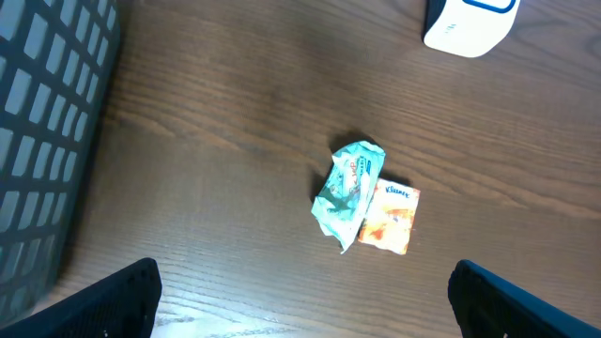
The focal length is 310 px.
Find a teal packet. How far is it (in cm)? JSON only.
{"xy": [339, 210], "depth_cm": 31.4}
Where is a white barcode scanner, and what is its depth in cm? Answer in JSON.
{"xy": [468, 23], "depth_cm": 35.6}
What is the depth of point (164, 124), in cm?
33.4
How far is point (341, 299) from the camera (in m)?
0.345
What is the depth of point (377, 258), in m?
0.358
